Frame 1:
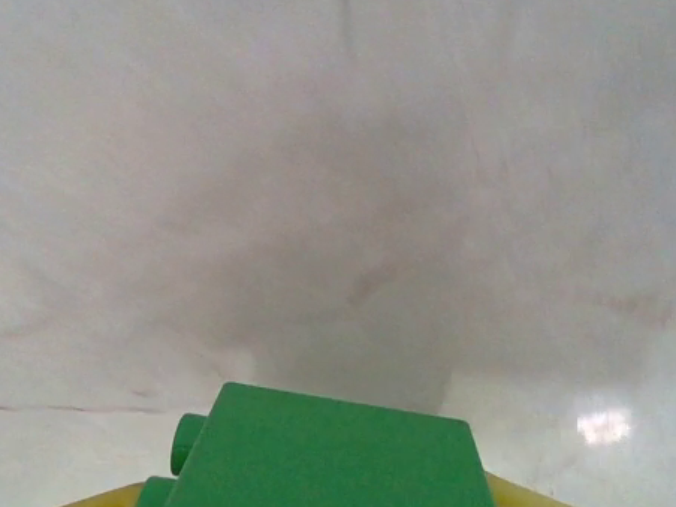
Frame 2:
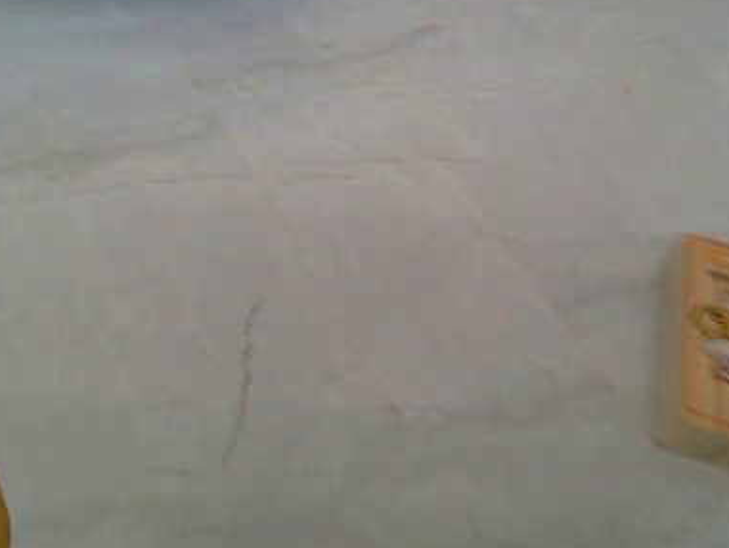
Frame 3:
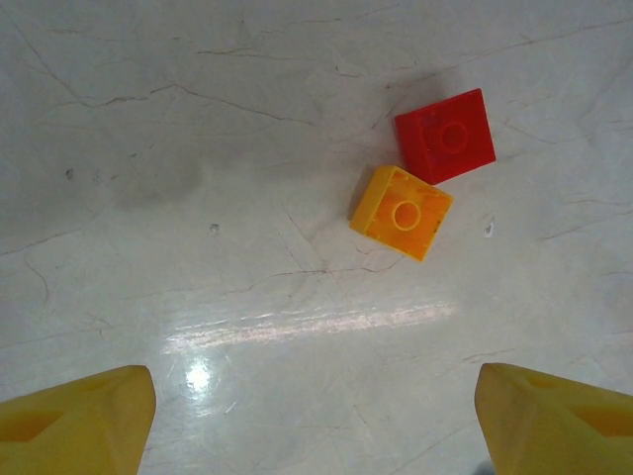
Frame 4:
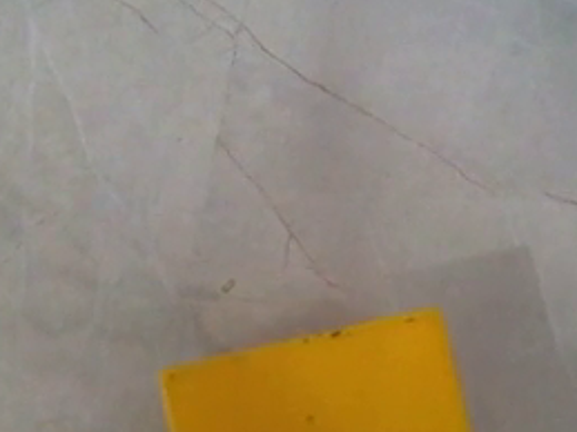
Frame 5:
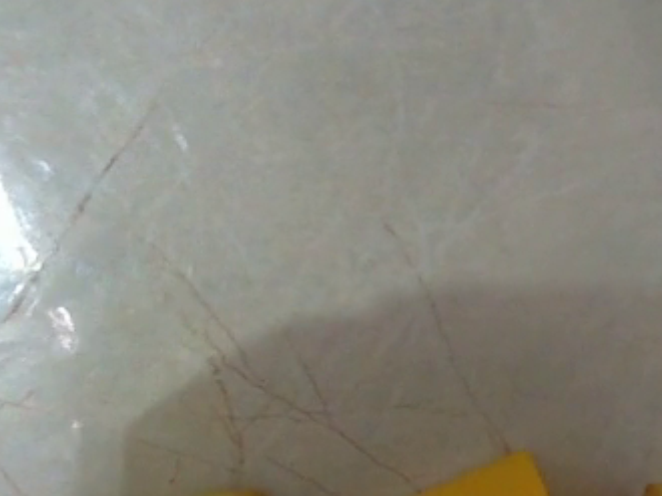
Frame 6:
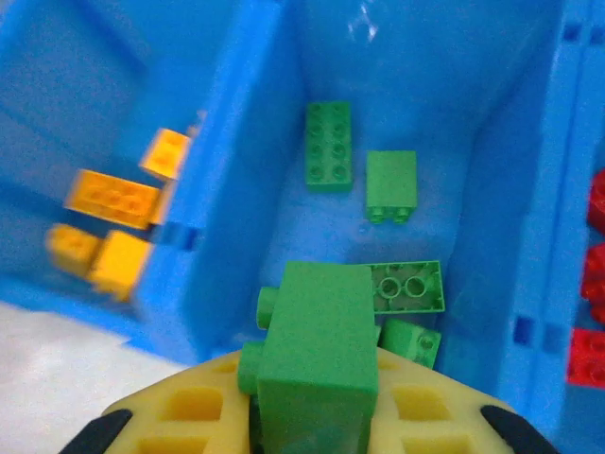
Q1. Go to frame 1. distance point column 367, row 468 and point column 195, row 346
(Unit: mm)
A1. The Euclidean distance from point column 367, row 468 to point column 195, row 346 measures 58 mm.

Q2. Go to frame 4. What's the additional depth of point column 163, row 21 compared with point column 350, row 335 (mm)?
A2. The front-to-back separation from point column 350, row 335 back to point column 163, row 21 is 38 mm.

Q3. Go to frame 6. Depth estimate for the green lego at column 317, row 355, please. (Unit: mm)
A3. The z-distance from the camera to the green lego at column 317, row 355 is 61 mm.

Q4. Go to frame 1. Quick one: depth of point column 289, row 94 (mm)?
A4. The camera sees point column 289, row 94 at a depth of 112 mm.

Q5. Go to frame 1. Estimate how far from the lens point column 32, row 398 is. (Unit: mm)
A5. The distance from the camera to point column 32, row 398 comes out to 125 mm.

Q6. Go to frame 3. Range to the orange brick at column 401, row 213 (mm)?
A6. Looking through the camera, the orange brick at column 401, row 213 is about 167 mm away.

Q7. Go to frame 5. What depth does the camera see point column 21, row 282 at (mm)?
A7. In camera coordinates, point column 21, row 282 has a depth of 89 mm.

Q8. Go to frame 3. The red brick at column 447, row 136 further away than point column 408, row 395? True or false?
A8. False.

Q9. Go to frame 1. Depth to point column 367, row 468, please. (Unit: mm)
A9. Seen from the camera, point column 367, row 468 lies at a depth of 74 mm.

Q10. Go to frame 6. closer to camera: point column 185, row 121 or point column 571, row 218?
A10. For point column 185, row 121 versus point column 571, row 218, closer to the camera is point column 571, row 218.

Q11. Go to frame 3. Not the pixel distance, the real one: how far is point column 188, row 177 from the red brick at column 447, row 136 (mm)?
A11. Going straight from point column 188, row 177 to the red brick at column 447, row 136 covers 110 mm.

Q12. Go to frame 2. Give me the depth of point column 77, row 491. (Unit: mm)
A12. The distance between the lens and point column 77, row 491 is 166 mm.

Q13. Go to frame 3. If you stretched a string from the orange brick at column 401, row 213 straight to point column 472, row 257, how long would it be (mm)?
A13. The distance of the orange brick at column 401, row 213 from point column 472, row 257 is about 59 mm.

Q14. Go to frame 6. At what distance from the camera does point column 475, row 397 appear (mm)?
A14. Relative to the camera, point column 475, row 397 sits at a depth of 65 mm.

